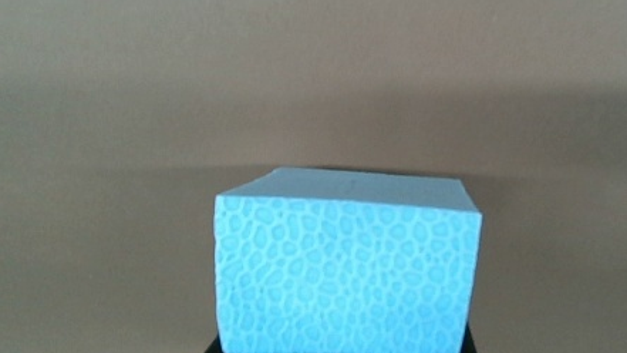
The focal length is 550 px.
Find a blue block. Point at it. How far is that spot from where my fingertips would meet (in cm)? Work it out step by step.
Where the fingertips would meet: at (352, 337), depth: about 16.4 cm
Blue block: at (346, 266), depth: about 12.1 cm
Forward = object depth - fingertip depth = 12.1 - 16.4 = -4.3 cm
Right of the fingertips: about 0.1 cm
Down from the fingertips: about -3.1 cm
Total distance = sqrt(forward^2 + right^2 + down^2) = sqrt((-4.3)^2 + 0.1^2 + (-3.1)^2) = 5.3 cm
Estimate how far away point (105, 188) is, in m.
0.201
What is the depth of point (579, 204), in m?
0.200
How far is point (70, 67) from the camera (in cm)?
19.2
